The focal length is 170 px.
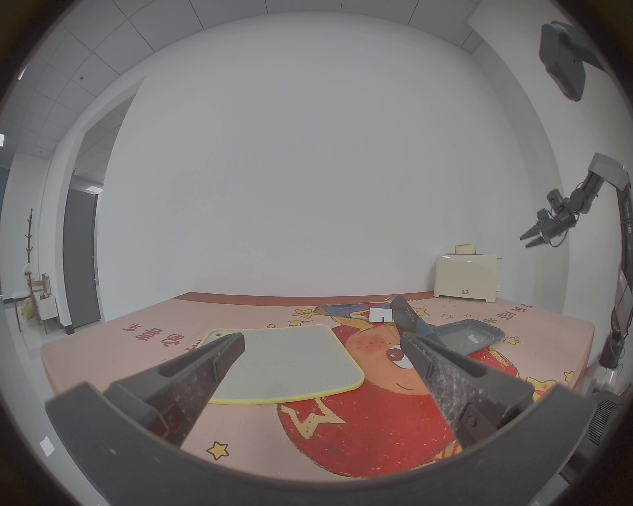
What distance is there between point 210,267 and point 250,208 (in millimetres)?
280

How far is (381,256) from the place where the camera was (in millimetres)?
627

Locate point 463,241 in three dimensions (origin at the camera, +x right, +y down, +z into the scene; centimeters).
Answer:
(65.9, -5.3, 64.1)

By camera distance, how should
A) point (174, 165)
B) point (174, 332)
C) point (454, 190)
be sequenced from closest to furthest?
point (174, 332) < point (174, 165) < point (454, 190)

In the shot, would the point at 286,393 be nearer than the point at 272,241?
Yes

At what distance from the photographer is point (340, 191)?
617mm

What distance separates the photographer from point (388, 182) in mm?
624

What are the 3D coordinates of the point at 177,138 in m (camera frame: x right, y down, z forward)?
(-0.642, -0.525, 0.551)

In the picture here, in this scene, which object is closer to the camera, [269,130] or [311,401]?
[311,401]

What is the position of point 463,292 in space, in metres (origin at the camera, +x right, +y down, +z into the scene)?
(0.499, 0.132, 0.477)

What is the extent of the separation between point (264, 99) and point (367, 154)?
0.504 metres

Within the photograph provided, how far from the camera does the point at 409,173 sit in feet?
2.050

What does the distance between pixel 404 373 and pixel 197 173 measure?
874mm

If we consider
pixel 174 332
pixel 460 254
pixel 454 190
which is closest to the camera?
pixel 174 332

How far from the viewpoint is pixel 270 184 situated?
0.603 metres

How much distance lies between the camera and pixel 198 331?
30.1 centimetres

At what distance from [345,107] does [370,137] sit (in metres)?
0.179

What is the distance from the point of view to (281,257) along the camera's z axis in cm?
61.2

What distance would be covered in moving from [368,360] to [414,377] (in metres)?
0.074

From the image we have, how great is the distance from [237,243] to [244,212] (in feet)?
0.386

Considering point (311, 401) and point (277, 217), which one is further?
point (277, 217)

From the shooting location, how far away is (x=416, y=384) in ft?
0.560

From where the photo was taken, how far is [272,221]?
0.609 meters
